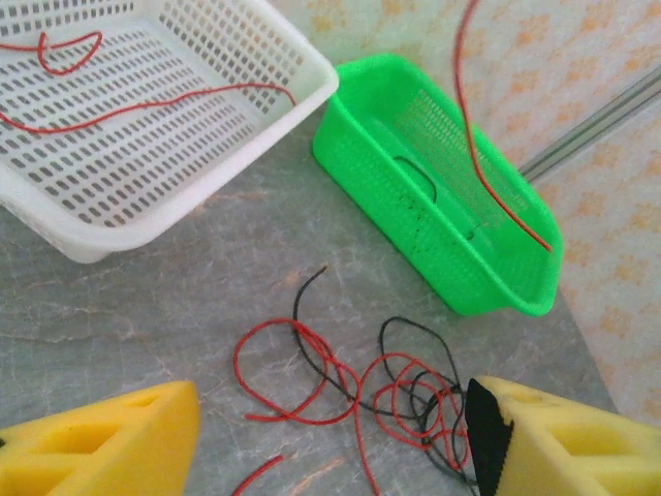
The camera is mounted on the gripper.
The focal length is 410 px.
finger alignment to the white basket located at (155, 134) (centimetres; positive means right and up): [-17, 0]
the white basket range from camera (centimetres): 39
